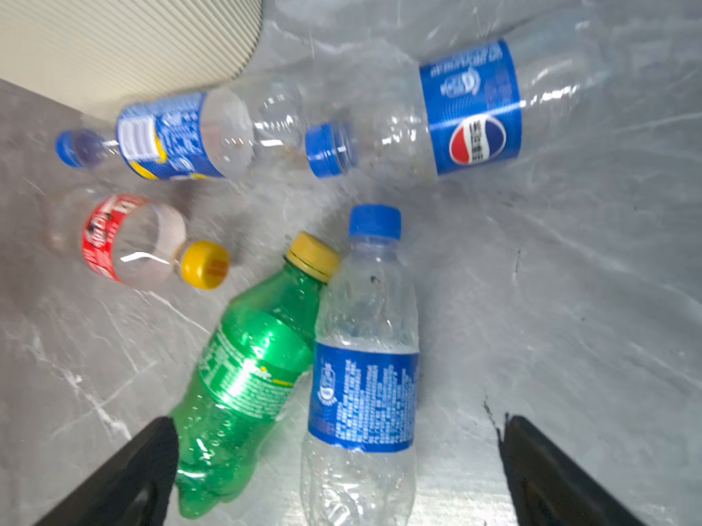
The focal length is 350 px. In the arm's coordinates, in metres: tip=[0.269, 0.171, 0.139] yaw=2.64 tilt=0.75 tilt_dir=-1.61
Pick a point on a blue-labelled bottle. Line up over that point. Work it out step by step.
Blue-labelled bottle: pixel (358, 453)
Going straight down, the gripper lands at: (397, 379)
Gap right in the image ≈ -0.018 m
Gap up in the image ≈ -0.030 m
Image right, in the arm's axes = (cos(yaw), sin(yaw)) = (cos(2.64), sin(2.64)) = (-0.877, 0.481)
Image up, in the arm's axes = (-sin(yaw), cos(yaw)) = (-0.481, -0.877)
Move = gap right × image right + gap up × image up = -0.018 × (-0.877, 0.481) + (-0.030) × (-0.481, -0.877) = (0.030, 0.018) m
Target = tip + move = (0.269, 0.171) + (0.030, 0.018) = (0.299, 0.189) m
Length of the move = √(0.030² + 0.018²) = 0.035 m
Lined up before moving (within 0.02 m)? 0.035 ≥ 0.02, so no
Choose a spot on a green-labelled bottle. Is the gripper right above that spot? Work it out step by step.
Green-labelled bottle: pixel (255, 358)
Going straight down, the gripper lands at: (397, 379)
Gap right in the image ≈ -0.072 m
Gap up in the image ≈ 0.007 m
Image right, in the arm's axes = (cos(yaw), sin(yaw)) = (cos(2.64), sin(2.64)) = (-0.877, 0.481)
Image up, in the arm's axes = (-sin(yaw), cos(yaw)) = (-0.481, -0.877)
Move = gap right × image right + gap up × image up = -0.072 × (-0.877, 0.481) + 0.007 × (-0.481, -0.877) = (0.060, -0.041) m
Target = tip + move = (0.269, 0.171) + (0.060, -0.041) = (0.329, 0.130) m
Length of the move = √(0.060² + (-0.041)²) = 0.073 m
Lined up (within 0.02 m)? 0.073 ≥ 0.02, so no
